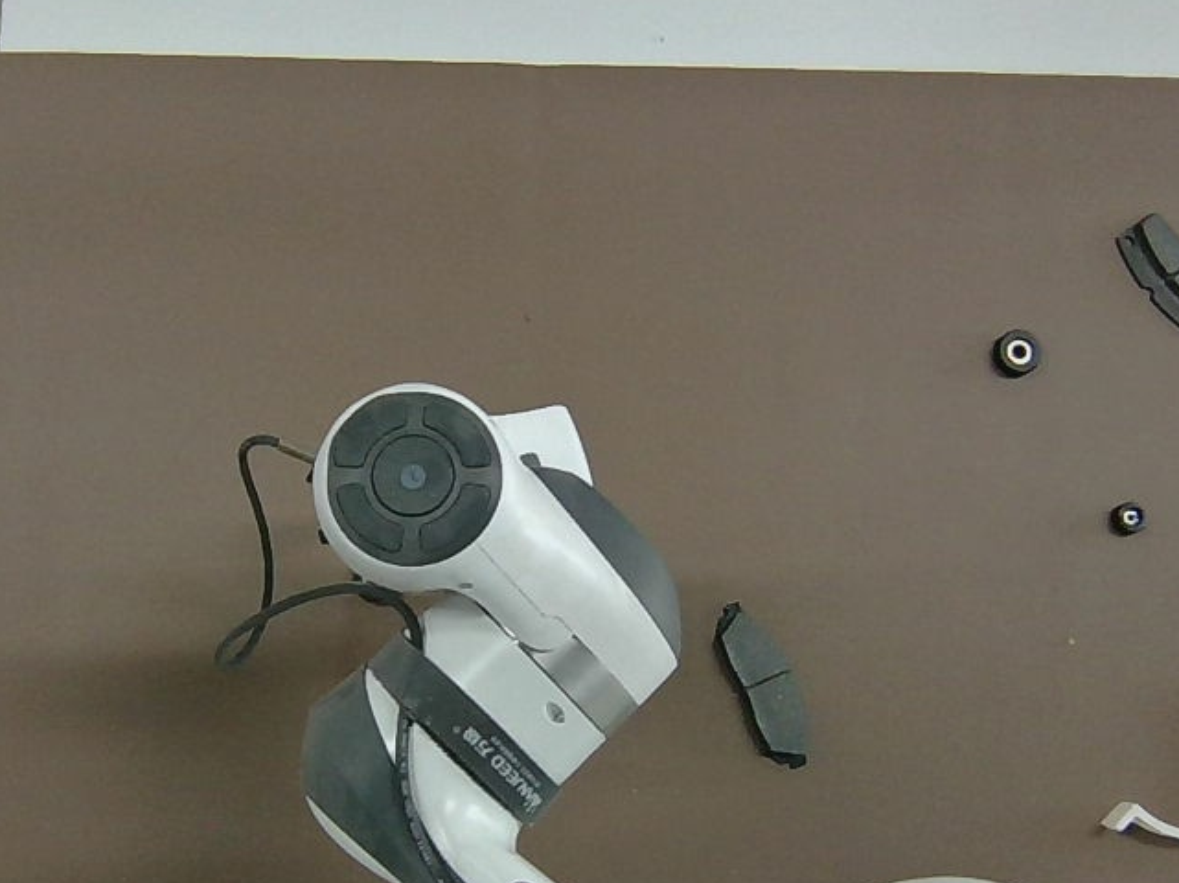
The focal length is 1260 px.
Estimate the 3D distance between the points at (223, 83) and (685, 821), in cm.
62.5
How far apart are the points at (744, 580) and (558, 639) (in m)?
0.392
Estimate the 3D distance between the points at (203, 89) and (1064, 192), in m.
0.636
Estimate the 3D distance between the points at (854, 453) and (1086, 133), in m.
0.300
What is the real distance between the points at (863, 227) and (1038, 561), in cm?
27.1
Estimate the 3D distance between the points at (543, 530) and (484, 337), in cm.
41.7
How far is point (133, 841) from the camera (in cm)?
85.1
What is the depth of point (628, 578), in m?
0.530
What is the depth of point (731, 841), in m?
0.856
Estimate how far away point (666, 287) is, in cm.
90.7
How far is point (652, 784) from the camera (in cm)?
85.8
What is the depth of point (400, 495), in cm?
48.9
